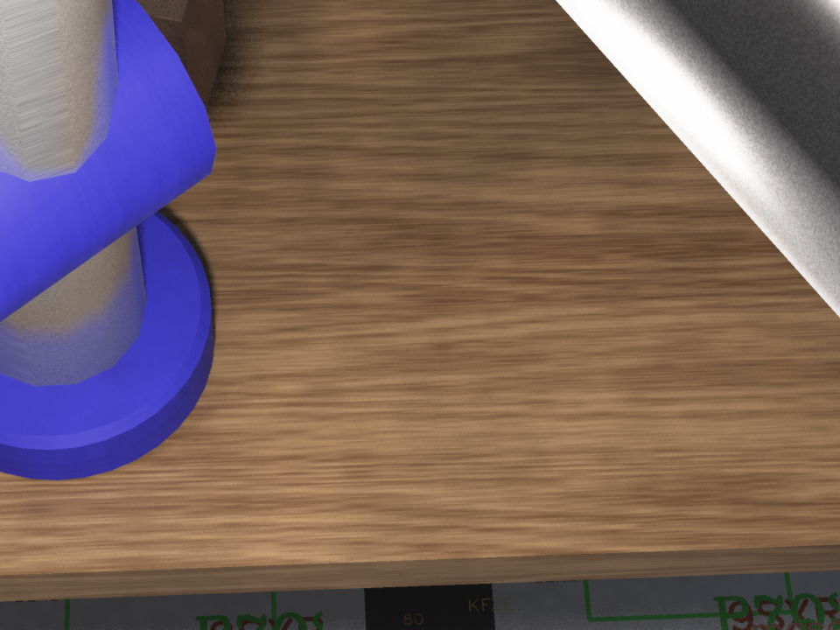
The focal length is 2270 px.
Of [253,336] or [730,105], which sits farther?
[253,336]

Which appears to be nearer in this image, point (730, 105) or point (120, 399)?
point (730, 105)

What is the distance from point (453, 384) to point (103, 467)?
150mm

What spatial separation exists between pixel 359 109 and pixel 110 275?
19.9cm

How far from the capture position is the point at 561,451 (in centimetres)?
93.6

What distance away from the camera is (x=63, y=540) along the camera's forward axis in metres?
0.909

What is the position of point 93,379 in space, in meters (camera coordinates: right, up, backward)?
(-0.131, -0.026, -0.907)

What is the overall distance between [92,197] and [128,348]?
0.435 ft

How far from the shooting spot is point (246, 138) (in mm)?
1010

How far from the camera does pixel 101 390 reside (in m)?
0.904

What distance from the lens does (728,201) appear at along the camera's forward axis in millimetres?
1001

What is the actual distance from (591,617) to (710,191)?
0.625m

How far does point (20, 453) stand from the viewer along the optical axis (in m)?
0.899

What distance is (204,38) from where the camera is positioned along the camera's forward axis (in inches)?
38.67

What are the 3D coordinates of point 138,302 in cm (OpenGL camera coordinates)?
(-11.2, 0.5, -90.5)

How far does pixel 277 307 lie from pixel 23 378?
0.120 metres

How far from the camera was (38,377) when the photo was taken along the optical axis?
0.898 m

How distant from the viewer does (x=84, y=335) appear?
879 millimetres

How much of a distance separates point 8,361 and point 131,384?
49 millimetres

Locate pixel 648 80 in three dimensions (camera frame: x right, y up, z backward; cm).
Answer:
(3.5, 3.6, -35.1)
